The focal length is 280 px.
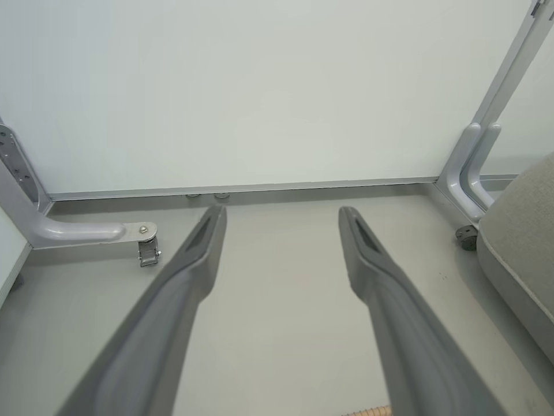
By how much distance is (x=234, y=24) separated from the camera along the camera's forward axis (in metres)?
0.423

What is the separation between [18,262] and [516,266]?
834 millimetres

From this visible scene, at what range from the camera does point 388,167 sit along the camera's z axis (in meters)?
0.691

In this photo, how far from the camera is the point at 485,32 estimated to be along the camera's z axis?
50.6 cm

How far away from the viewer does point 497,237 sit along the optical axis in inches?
20.11

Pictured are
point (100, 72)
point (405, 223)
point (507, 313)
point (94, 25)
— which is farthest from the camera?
point (405, 223)

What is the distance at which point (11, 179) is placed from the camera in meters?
0.398

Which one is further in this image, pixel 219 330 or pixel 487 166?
pixel 487 166

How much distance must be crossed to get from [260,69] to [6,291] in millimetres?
540

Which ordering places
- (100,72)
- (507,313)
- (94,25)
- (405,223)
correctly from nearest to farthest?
(94,25)
(100,72)
(507,313)
(405,223)

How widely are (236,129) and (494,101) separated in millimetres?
589

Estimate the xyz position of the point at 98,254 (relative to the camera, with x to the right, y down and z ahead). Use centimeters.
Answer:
(-36.3, 9.5, 56.6)

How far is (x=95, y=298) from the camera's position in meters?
0.501

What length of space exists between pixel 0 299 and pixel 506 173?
3.861ft

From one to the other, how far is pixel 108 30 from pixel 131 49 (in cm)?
3.8

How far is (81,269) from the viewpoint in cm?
53.9

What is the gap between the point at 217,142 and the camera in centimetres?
55.7

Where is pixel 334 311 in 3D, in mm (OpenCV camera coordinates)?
(107, 191, 528)

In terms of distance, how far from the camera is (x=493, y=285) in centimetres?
54.8

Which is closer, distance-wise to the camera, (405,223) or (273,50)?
(273,50)

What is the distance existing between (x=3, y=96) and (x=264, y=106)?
16.99 inches

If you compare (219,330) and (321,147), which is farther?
(321,147)

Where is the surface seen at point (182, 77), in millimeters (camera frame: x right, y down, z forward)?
(-158, -220, 461)
